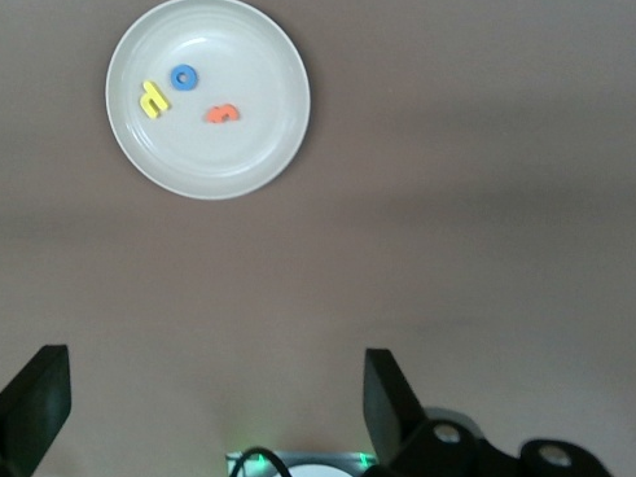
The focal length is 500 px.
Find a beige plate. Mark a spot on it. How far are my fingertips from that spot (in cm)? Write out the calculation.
Where the fingertips would meet: pixel (221, 359), depth ≈ 16.4 cm
Beige plate: pixel (227, 174), depth ≈ 52.6 cm
Forward = object depth − fingertip depth = 52.6 − 16.4 = 36.2 cm
Right of the fingertips ≈ -1.8 cm
Down from the fingertips ≈ -6.3 cm
Straight-line distance = √(forward² + right² + down²) = √(36.2² + (-1.8)² + (-6.3)²) = 36.8 cm
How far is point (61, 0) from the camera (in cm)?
48.6
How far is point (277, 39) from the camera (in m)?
0.467
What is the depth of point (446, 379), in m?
0.602
